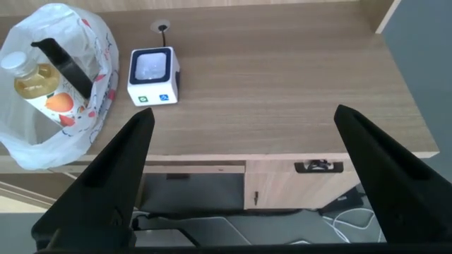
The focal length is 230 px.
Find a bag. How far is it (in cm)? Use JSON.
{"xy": [44, 147], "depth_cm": 38.9}
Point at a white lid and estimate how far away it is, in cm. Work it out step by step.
Position in the image: (19, 65)
Endpoints: (10, 73), (25, 55)
Size in the image = √((25 - 10)² + (73 - 55)²) = 23 px
Physical size ≈ 3.4 cm
Distance = focal length · physical size / size in the image = 230 · 3.4 / 23 = 34.0 cm
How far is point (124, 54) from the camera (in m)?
0.592
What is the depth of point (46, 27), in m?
0.515
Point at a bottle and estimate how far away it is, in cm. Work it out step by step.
Position in the image: (43, 87)
Endpoints: (29, 102), (56, 69)
Size in the image = √((56 - 29)² + (102 - 69)²) = 43 px
Physical size ≈ 6.9 cm
Distance = focal length · physical size / size in the image = 230 · 6.9 / 43 = 36.9 cm
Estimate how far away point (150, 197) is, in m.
1.093
